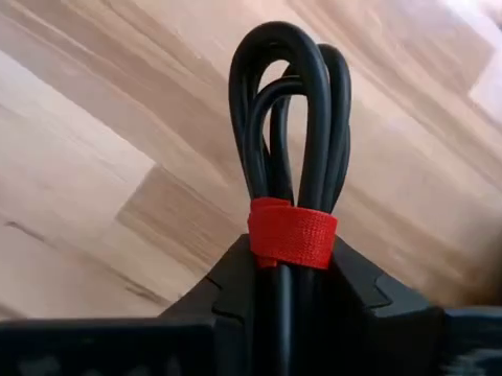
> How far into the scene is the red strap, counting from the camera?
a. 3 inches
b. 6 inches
a.
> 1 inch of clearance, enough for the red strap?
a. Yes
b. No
a.
